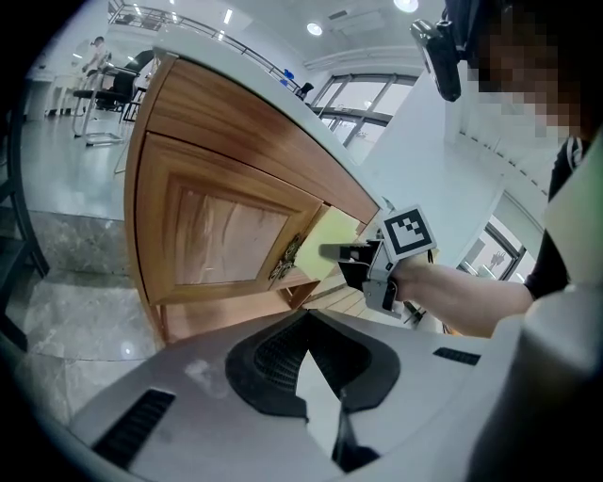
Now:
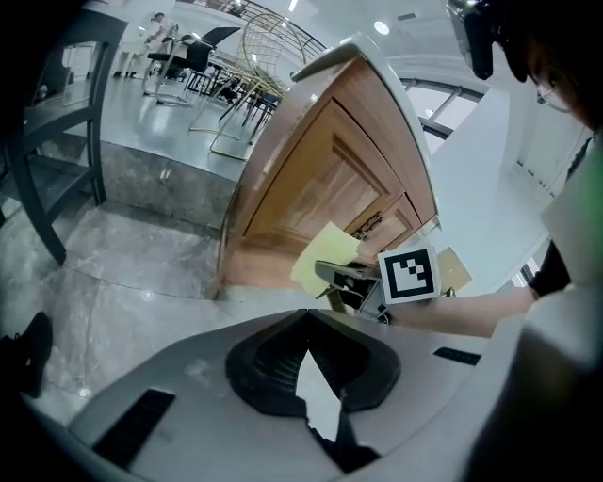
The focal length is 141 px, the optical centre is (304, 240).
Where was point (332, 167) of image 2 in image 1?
[197, 209]
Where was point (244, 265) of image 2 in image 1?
[183, 315]
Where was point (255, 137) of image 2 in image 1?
hidden
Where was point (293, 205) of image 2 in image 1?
[180, 262]
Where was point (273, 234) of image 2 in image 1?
[179, 293]
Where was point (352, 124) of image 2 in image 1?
[192, 150]
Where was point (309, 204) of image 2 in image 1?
[198, 256]
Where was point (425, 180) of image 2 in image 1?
[348, 180]
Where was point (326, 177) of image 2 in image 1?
[198, 223]
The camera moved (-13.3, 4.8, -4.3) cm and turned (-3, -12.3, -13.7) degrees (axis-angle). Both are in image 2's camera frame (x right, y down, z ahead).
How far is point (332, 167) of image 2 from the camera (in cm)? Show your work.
In image 1: (197, 209)
Lens distortion: too large to triangulate
Depth by eye ~ 22.0 cm
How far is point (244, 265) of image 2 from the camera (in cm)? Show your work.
In image 1: (183, 315)
Lens distortion: too large to triangulate
Depth by eye ~ 52.0 cm
